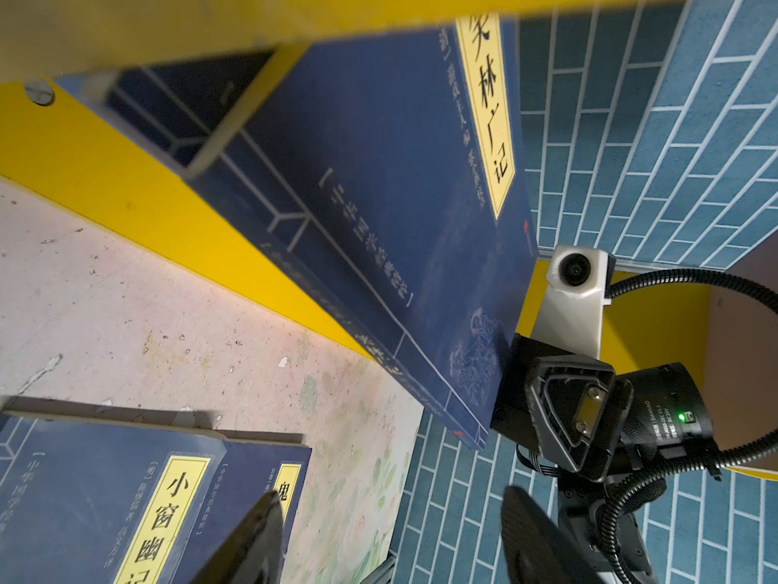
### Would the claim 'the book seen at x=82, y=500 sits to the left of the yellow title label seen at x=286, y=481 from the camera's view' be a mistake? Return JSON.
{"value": "no"}

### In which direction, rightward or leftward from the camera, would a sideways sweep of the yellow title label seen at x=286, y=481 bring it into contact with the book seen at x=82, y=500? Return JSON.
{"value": "leftward"}

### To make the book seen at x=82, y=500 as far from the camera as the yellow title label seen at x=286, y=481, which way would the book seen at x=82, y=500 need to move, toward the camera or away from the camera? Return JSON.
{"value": "away from the camera"}

